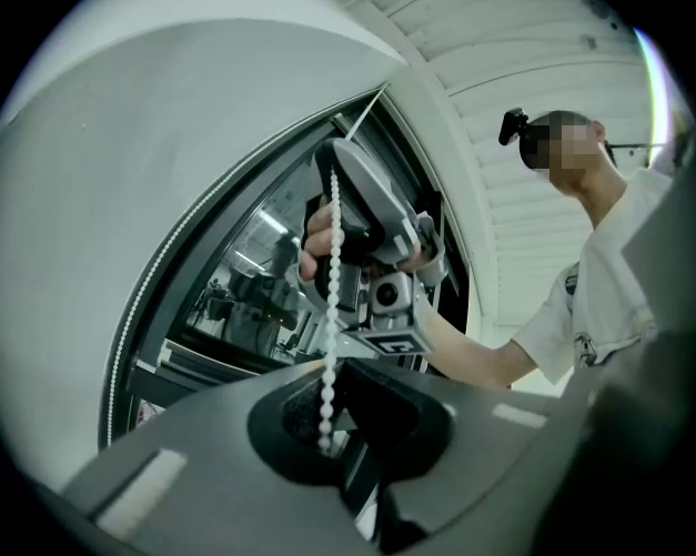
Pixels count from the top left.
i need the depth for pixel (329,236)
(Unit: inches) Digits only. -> 4.6
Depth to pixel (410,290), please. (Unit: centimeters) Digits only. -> 12.3
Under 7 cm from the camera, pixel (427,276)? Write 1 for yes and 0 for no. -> 0
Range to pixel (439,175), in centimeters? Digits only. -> 97.0
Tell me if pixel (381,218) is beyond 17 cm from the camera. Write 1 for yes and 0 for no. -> 0
